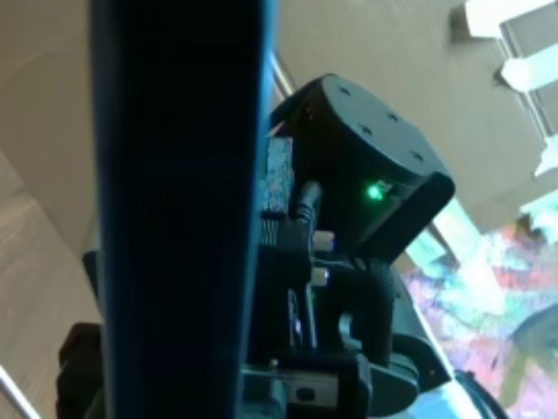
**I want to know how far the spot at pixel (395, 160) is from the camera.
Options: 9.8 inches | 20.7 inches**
9.8 inches

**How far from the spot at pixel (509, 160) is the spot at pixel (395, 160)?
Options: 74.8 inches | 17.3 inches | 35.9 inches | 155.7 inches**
35.9 inches

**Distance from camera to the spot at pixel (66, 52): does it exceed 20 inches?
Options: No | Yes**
Yes

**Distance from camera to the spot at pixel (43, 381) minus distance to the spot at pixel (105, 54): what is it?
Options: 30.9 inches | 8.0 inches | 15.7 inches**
30.9 inches

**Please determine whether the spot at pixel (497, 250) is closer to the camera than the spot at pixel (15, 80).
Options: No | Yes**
No

